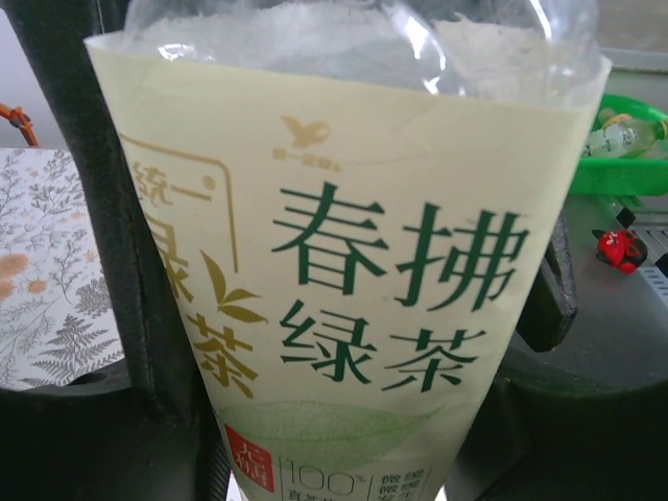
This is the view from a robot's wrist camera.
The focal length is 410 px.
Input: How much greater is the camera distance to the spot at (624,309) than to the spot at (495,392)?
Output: 49.6 centimetres
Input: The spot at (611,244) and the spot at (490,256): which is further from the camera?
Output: the spot at (611,244)
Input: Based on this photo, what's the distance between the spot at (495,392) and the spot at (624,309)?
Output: 62.8 centimetres
